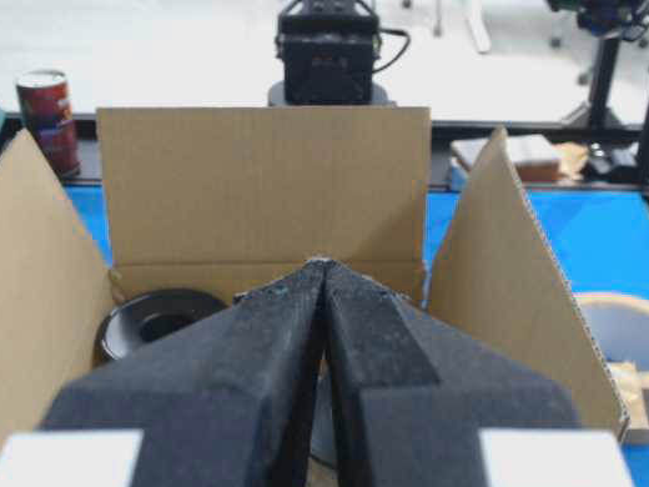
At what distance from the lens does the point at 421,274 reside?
523 mm

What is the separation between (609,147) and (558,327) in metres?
0.675

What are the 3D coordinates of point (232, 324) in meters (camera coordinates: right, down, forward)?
(-0.012, 0.011, 0.106)

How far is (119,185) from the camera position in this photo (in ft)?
1.587

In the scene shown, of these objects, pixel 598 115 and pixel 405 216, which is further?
pixel 598 115

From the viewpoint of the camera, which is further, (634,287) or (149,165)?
(634,287)

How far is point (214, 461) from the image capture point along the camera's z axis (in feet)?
0.219

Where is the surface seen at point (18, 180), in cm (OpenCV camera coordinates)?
(-15.5, -3.2, 40.1)

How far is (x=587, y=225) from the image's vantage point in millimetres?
755

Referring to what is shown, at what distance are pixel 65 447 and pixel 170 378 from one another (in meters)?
0.014

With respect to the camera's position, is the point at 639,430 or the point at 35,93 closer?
the point at 639,430

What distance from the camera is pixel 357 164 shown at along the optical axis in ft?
1.592

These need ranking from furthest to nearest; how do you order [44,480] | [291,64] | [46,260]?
[291,64]
[46,260]
[44,480]

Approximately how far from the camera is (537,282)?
0.343 m

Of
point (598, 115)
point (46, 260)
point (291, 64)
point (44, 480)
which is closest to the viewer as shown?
point (44, 480)

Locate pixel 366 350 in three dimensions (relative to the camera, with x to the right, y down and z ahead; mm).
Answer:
(5, 13, 94)

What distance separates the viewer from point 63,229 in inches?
17.74

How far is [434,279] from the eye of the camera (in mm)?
515

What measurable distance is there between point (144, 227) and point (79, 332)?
79mm

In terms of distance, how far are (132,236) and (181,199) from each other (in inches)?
1.62

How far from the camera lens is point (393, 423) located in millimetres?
72

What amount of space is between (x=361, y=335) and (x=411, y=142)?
389 mm

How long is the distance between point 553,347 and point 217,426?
26.5 cm
